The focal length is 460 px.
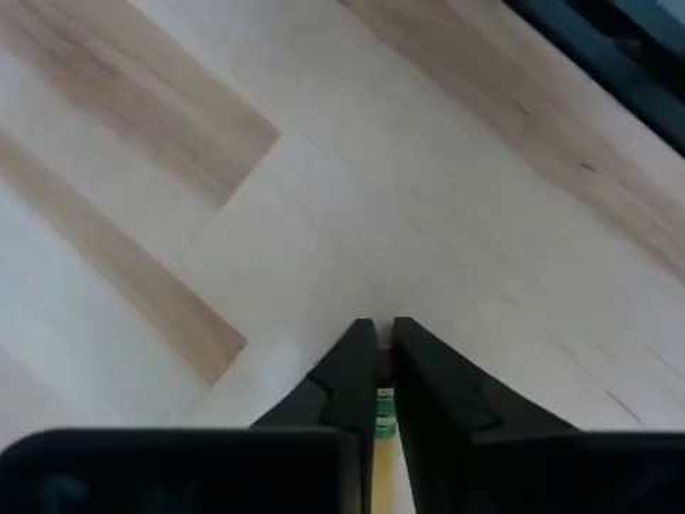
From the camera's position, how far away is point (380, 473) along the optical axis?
10.4 centimetres

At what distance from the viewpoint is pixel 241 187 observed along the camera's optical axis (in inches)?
3.99

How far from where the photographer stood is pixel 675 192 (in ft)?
0.308

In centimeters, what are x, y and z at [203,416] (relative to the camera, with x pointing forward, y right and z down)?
(10.8, -3.3, 3.7)

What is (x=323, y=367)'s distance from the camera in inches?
3.09

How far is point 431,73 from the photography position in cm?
9.6

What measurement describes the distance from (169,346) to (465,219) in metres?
0.073

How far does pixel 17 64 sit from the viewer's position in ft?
0.338

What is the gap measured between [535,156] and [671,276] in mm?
38

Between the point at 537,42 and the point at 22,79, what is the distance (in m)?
0.112

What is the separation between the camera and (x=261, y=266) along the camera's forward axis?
103 millimetres

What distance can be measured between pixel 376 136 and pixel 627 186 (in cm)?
5.3

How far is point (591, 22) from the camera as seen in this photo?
9.2cm

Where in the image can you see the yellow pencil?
(383, 414)

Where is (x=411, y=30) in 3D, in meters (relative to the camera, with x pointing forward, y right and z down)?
(0.095, 0.014, -0.047)
